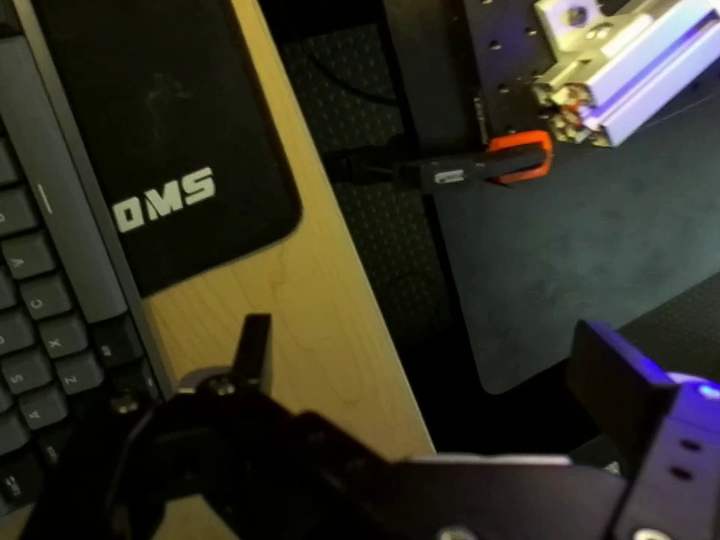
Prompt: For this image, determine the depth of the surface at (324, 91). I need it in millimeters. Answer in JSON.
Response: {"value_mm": 1032}

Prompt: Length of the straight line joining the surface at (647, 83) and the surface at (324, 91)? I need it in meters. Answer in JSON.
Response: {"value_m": 0.781}

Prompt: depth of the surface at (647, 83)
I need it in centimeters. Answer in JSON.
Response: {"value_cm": 32.1}

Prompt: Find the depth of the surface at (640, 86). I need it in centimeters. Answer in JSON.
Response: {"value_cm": 31.9}

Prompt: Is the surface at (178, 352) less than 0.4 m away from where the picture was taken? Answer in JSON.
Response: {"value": true}

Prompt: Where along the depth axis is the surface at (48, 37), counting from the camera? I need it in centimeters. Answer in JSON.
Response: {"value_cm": 21.6}

